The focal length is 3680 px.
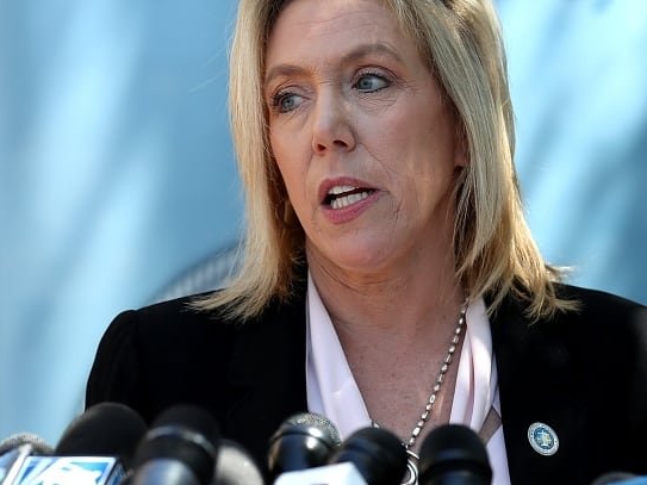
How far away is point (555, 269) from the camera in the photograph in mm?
7392

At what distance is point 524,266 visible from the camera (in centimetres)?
724

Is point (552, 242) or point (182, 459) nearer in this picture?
point (182, 459)

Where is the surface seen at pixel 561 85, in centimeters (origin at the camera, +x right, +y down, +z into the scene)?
(58, -38, 899)

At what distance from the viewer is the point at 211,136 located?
884cm

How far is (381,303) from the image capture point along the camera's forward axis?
22.7 ft

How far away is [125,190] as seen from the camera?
8.85m

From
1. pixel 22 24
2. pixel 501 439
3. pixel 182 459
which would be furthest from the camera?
pixel 22 24

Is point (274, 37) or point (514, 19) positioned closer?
point (274, 37)

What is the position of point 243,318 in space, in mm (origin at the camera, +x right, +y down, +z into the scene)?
(-148, 142, 6853)

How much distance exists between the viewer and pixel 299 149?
21.9 feet

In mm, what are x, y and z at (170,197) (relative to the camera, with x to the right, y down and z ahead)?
(-366, -109, 8855)

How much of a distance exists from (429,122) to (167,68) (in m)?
2.03

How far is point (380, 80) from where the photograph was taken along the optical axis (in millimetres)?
6799

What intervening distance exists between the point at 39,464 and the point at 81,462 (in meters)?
0.06

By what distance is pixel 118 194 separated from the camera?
8.83 metres

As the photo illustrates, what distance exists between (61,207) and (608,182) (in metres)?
1.36

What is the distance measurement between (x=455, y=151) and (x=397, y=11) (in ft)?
1.21

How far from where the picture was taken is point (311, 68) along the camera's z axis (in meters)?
6.76

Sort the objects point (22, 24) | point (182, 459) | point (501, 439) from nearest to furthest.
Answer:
point (182, 459), point (501, 439), point (22, 24)

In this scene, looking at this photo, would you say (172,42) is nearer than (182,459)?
No

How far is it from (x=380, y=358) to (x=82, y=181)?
210cm

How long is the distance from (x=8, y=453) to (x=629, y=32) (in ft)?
15.0
